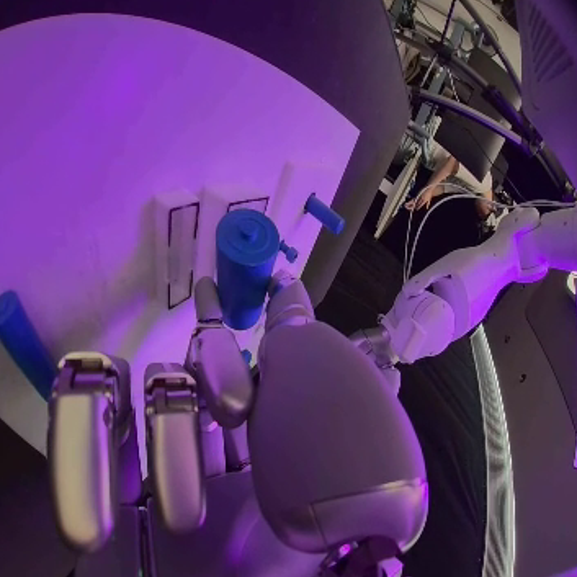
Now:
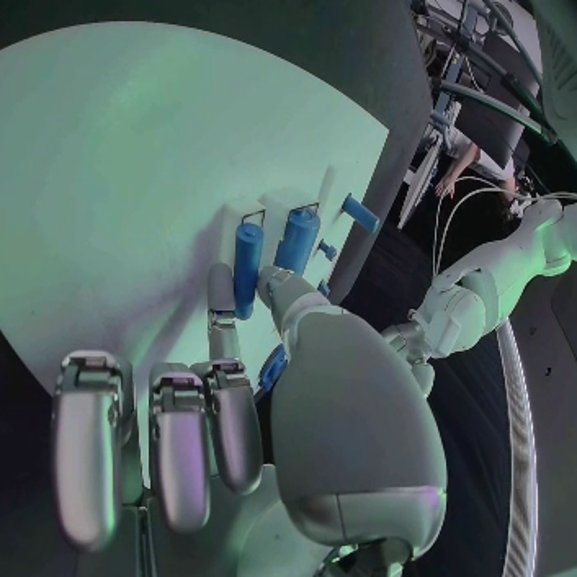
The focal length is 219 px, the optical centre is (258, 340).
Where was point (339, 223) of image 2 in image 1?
[304, 225]
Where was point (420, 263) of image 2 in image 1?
[395, 273]
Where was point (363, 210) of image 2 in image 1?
[330, 212]
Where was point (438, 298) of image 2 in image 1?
[407, 303]
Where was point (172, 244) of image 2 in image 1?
[94, 241]
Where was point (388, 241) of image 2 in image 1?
[363, 249]
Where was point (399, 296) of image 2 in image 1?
[372, 304]
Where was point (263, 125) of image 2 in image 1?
[199, 110]
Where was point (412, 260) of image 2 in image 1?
[388, 269]
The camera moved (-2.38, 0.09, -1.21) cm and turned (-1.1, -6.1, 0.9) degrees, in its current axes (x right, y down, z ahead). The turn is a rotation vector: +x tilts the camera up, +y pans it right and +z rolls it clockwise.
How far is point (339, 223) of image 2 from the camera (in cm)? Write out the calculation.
Match in image 1: (304, 225)
Lens distortion: too large to triangulate
Depth by eye ≈ 24.5 cm
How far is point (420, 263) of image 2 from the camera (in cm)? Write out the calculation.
Match in image 1: (395, 273)
Lens distortion: too large to triangulate
Depth by eye ≈ 179.1 cm
